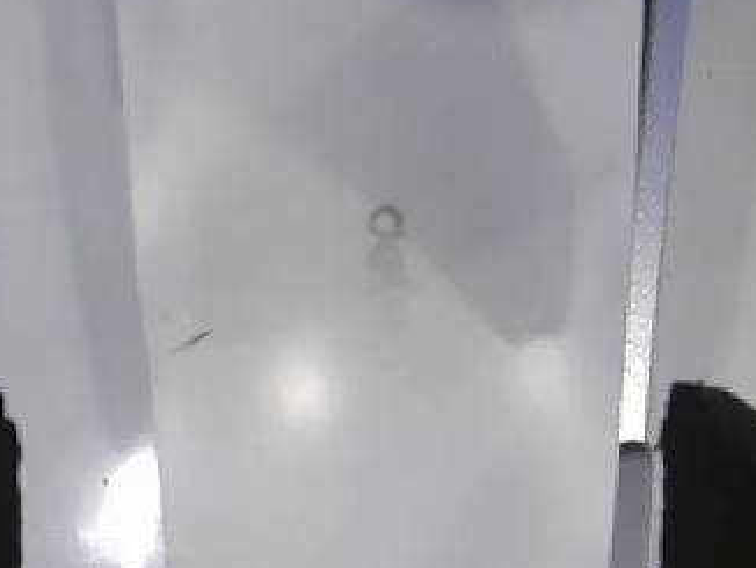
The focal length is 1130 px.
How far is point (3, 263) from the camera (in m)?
0.174
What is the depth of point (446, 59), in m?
0.133
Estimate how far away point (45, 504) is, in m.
0.186
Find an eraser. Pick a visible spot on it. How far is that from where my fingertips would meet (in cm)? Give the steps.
Where the fingertips would meet: at (337, 460), depth ~ 12.1 cm
Eraser: at (379, 184), depth ~ 13.6 cm
Ahead = object depth - fingertip depth = 13.6 - 12.1 = 1.5 cm
Right of the fingertips ~ 0.5 cm
Down from the fingertips ~ -3.0 cm
Distance = sqrt(ahead**2 + right**2 + down**2) = sqrt(1.5**2 + 0.5**2 + (-3.0)**2) = 3.4 cm
